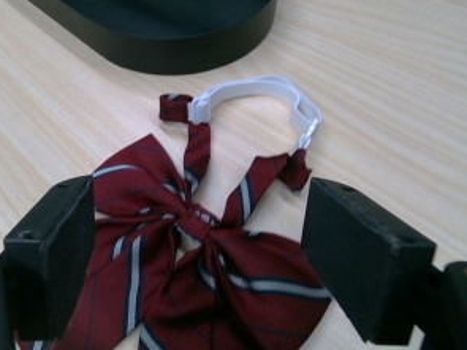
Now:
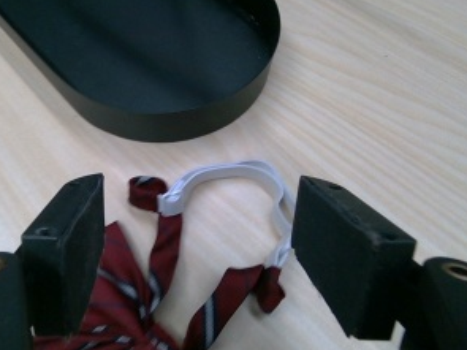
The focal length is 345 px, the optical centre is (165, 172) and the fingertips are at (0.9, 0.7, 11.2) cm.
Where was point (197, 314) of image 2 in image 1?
[233, 192]
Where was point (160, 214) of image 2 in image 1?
[190, 123]
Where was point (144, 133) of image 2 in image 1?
[166, 66]
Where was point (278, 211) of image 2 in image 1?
[296, 112]
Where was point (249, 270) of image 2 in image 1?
[274, 158]
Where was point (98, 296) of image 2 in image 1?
[140, 187]
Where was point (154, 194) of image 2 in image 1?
[183, 102]
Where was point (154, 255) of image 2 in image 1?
[188, 155]
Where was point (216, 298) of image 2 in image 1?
[248, 180]
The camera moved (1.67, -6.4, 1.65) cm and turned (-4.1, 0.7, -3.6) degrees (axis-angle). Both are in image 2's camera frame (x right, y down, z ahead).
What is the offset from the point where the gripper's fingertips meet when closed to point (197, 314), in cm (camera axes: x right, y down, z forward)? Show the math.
In image 1: (233, 192)
Lens distortion: small
Without the rotation = (233, 192) rotated by (4.1, -0.7, 3.6) degrees = (228, 171)
Disparity in y = 171 − 314 = -143 px
Pixels from centre = 171 − 172 = -1 px
Depth = (focal length × move down − pixels from centre × move ahead) / disparity = (345 × (-6.4) − (-1) × 1.65) / (-143) = (-2208 − (-1.65)) / (-143) = -2206.35 / (-143) = 15.4 cm
Right of the camera = (x − centre x) × depth / focal length = (197 − 165) × 15.4 / 345 = 1.4 cm
Down from the camera = (y − centre y) × depth / focal length = (314 − 172) × 15.4 / 345 = 6.3 cm
Offset = (right, down, depth) − fingertips = (1.4, 6.3, 15.4) − (0.9, 0.7, 11.2) = (0.5, 5.6, 4.2) cm
Would closing now pinch that exact spot? no
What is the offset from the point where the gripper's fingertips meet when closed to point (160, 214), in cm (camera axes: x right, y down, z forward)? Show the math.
In image 1: (190, 123)
Lens distortion: small
Without the rotation = (190, 123) rotated by (4.1, -0.7, 3.6) degrees = (190, 99)
Disparity in y = 99 − 214 = -115 px
Pixels from centre = 99 − 172 = -73 px
Depth = (focal length × move down − pixels from centre × move ahead) / disparity = (345 × (-6.4) − (-73) × 1.65) / (-115) = (-2208 − (-120.45)) / (-115) = -2087.55 / (-115) = 18.2 cm
Right of the camera = (x − centre x) × depth / focal length = (160 − 165) × 18.2 / 345 = -0.3 cm
Down from the camera = (y − centre y) × depth / focal length = (214 − 172) × 18.2 / 345 = 2.2 cm
Offset = (right, down, depth) − fingertips = (-0.3, 2.2, 18.2) − (0.9, 0.7, 11.2) = (-1.2, 1.5, 7.0) cm
Would closing now pinch that exact spot? no
